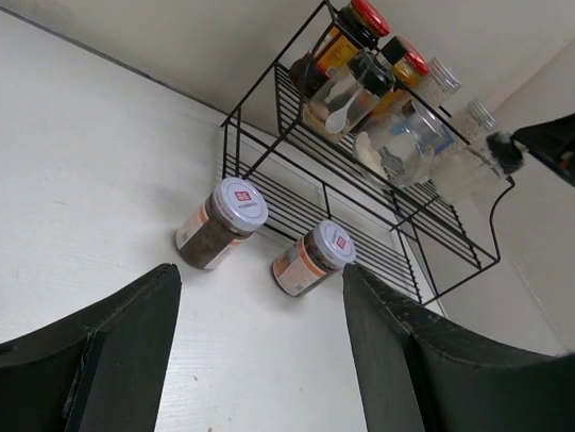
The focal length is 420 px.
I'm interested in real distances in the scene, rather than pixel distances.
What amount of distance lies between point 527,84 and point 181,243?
80.5 centimetres

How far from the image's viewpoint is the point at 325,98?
0.495 m

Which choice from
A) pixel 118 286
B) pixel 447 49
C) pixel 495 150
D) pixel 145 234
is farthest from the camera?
pixel 447 49

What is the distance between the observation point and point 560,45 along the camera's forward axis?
2.736ft

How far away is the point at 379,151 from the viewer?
0.575 m

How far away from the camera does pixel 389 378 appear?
0.094 metres

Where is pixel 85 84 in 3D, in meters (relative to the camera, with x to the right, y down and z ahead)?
(-0.252, -0.164, 0.513)

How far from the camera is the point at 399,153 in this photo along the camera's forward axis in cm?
57.6

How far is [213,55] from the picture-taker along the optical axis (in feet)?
2.122

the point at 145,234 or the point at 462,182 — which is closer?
the point at 145,234

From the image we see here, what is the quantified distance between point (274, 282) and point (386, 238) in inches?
14.78

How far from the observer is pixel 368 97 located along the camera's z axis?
48.8 cm

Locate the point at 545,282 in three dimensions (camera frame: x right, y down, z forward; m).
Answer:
(0.480, 0.124, 0.775)

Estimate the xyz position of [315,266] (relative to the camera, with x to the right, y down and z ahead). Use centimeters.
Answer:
(3.3, 6.0, 49.5)

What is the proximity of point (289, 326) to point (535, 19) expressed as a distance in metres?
0.711

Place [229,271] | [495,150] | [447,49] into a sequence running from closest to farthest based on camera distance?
[229,271], [495,150], [447,49]

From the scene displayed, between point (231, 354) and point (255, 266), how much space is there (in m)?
0.132

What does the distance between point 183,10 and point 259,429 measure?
53.9 centimetres

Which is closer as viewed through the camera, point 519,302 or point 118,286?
point 118,286

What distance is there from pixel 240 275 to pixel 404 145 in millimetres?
281

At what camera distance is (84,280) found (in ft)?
1.178

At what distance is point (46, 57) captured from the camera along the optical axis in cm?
49.3

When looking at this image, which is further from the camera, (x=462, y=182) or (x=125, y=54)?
(x=125, y=54)
